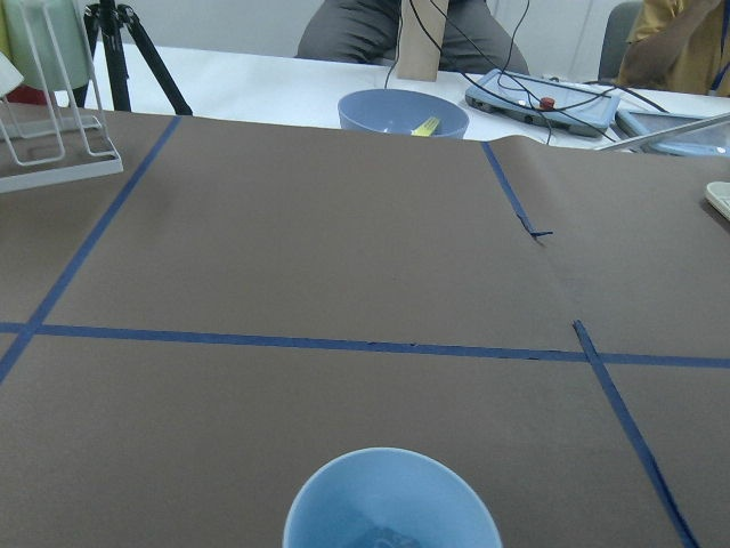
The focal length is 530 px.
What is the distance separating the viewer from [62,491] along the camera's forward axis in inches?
10.85

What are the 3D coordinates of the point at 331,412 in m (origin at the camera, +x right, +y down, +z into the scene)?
(-0.021, 0.085, 0.332)

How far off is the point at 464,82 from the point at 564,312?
95.2cm

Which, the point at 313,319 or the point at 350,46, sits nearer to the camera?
the point at 313,319

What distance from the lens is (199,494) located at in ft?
0.922

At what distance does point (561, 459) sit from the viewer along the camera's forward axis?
1.046 ft

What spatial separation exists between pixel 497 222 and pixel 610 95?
837 millimetres

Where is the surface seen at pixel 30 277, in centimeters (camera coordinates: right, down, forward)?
(-25.9, 0.1, 40.8)

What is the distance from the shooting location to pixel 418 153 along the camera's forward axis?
2.176 feet

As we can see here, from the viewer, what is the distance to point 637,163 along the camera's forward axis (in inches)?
27.64

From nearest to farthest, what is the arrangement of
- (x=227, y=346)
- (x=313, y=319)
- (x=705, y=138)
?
(x=227, y=346) → (x=313, y=319) → (x=705, y=138)

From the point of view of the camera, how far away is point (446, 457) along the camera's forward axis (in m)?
0.313

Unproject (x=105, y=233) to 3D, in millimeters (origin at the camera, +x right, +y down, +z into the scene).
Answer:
(-228, -38, 465)

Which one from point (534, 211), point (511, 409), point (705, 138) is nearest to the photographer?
point (511, 409)

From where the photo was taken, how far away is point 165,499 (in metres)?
0.277

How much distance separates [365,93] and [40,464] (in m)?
0.710

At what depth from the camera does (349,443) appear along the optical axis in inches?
12.39

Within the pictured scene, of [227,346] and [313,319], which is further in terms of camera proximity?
[313,319]

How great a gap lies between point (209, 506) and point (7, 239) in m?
0.316

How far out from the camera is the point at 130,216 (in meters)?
0.490

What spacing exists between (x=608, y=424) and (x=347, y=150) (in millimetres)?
435

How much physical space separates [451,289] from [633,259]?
198 millimetres

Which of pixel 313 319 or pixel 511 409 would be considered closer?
pixel 511 409
